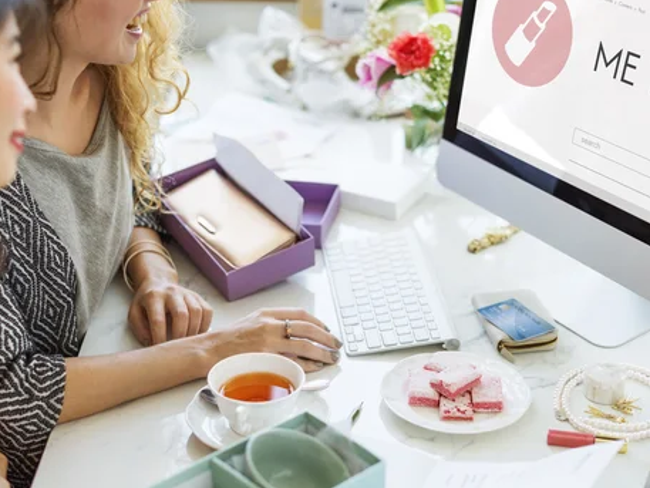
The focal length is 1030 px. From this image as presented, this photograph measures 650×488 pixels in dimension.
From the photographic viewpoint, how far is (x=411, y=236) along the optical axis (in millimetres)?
1568

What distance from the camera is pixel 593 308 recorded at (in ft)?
4.64

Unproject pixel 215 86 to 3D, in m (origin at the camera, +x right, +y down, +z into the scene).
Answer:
(-0.23, -0.34, 2.19)

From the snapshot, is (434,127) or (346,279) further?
(434,127)

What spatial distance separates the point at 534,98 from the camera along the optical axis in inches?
53.5

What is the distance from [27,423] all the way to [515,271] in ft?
2.38

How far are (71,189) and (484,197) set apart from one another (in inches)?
23.0

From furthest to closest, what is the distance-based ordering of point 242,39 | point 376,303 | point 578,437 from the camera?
point 242,39 > point 376,303 > point 578,437

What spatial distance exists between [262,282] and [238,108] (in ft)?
2.24

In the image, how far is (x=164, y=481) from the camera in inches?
36.5

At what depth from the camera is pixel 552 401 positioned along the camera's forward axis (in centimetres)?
123

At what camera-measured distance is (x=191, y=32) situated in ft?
7.90

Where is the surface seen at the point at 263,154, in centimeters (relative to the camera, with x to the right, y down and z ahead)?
(-11, -16, 185)

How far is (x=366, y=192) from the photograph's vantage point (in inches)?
66.7

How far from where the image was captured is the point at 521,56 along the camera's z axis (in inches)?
53.7

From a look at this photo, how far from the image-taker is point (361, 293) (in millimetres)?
1445

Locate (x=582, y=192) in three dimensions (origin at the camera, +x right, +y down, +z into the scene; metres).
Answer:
(0.33, -0.07, 1.32)

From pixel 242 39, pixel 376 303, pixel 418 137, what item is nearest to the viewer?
pixel 376 303

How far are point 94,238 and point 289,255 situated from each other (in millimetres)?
281

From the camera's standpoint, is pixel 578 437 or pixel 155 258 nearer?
pixel 578 437

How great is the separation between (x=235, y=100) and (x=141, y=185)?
0.53 m

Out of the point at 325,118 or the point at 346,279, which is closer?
the point at 346,279

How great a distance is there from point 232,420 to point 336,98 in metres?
1.04
